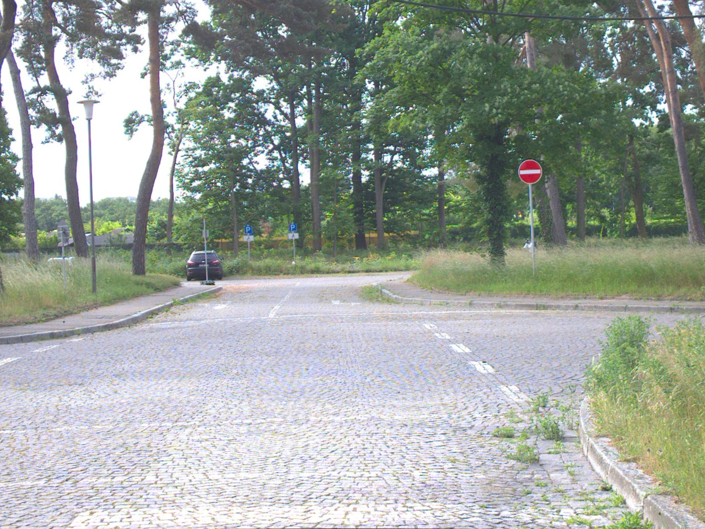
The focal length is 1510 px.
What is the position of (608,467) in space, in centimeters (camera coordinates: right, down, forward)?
(166, 130, 980)

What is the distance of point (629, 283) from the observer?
34299mm

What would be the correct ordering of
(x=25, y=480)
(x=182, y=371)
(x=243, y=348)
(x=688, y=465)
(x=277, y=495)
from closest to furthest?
(x=688, y=465) < (x=277, y=495) < (x=25, y=480) < (x=182, y=371) < (x=243, y=348)

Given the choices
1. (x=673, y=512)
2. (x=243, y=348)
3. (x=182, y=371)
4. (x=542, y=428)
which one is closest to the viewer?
(x=673, y=512)

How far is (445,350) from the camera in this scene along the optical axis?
20.0m

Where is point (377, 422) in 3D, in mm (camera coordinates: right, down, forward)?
(211, 1305, 12560)

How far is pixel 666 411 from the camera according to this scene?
408 inches

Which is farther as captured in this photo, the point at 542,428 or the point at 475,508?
the point at 542,428

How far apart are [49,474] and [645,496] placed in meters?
4.06

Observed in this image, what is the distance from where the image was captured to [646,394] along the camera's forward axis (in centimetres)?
1173

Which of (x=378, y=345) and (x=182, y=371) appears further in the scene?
(x=378, y=345)

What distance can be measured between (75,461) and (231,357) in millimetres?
9381

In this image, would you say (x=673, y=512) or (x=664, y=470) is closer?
(x=673, y=512)

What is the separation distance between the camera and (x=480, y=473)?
989cm

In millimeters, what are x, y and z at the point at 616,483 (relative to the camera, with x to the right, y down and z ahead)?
(1620, 1335, 9294)

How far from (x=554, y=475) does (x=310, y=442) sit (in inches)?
86.7

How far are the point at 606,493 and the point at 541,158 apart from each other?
108 feet

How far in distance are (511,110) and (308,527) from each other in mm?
31253

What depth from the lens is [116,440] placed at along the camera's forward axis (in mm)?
11857

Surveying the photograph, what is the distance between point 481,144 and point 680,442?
106 feet

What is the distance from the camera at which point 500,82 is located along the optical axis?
40610mm

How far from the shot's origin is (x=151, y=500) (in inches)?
352

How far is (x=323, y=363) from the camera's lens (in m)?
18.6
